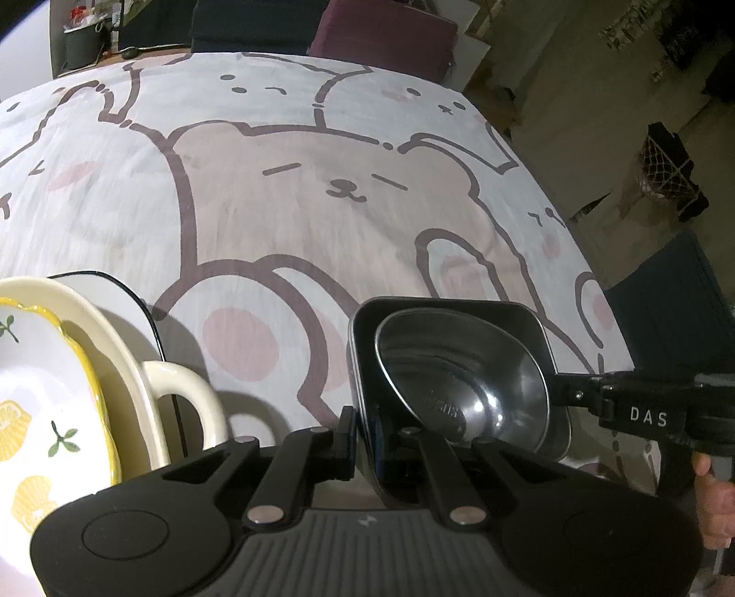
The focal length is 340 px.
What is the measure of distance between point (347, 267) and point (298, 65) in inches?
14.13

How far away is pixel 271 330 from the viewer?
0.198m

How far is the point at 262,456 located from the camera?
9.1 centimetres

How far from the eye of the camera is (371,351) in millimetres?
164

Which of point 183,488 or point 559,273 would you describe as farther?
point 559,273

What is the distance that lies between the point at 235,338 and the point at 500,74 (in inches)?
122.89

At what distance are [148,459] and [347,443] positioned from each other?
0.073 metres

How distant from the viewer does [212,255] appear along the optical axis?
20.4cm

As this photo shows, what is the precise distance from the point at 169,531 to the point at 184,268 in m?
0.183

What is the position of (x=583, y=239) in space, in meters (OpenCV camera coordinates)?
(1.496, -0.664, 1.961)

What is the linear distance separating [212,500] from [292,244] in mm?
195

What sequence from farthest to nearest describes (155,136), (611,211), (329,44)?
1. (611,211)
2. (329,44)
3. (155,136)

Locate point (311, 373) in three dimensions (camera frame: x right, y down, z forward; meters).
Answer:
(-0.031, 0.021, 0.195)

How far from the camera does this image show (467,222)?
305 mm

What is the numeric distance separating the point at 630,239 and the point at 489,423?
2.238m

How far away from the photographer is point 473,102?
1.954m

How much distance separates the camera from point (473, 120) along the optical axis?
0.442 meters

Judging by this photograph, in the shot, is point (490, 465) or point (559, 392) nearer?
point (490, 465)

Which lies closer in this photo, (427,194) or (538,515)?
(538,515)

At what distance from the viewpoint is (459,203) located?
1.037ft

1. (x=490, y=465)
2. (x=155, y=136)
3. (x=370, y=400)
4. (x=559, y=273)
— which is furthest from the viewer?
(x=559, y=273)

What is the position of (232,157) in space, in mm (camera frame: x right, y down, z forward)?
(-113, -151, 247)

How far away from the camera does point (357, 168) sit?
11.36 inches
